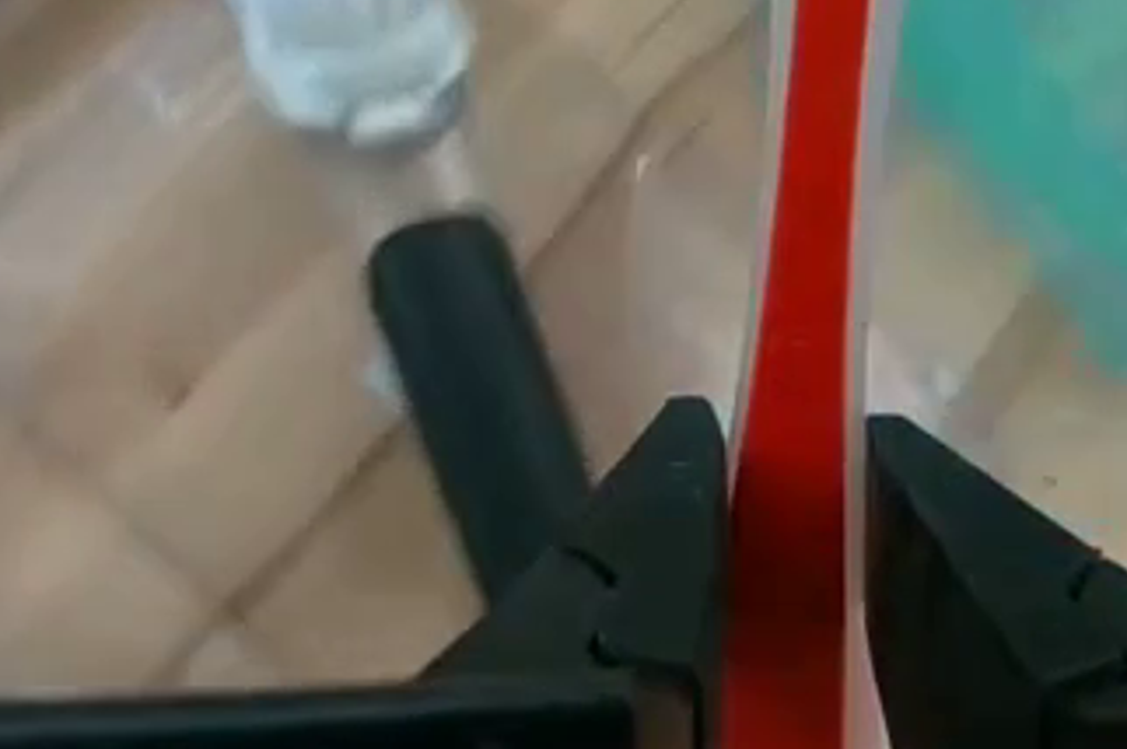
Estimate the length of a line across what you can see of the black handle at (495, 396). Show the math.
Real size ≈ 3.0 cm
Opposite edges: (415, 426), (549, 377)
Size in the image = √((549 - 415)² + (426 - 377)²) = 143 px
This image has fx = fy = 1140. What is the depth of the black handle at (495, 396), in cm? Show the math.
Distance from the camera = focal length · real size / size in the image = 1140 · 3.0 / 143 = 23.9 cm
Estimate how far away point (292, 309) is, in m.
0.26
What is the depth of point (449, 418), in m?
0.23
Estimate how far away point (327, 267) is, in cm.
25.9
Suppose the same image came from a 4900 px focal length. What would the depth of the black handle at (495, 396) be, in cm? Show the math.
Distance from the camera = focal length · real size / size in the image = 4900 · 3.0 / 143 = 102.8 cm
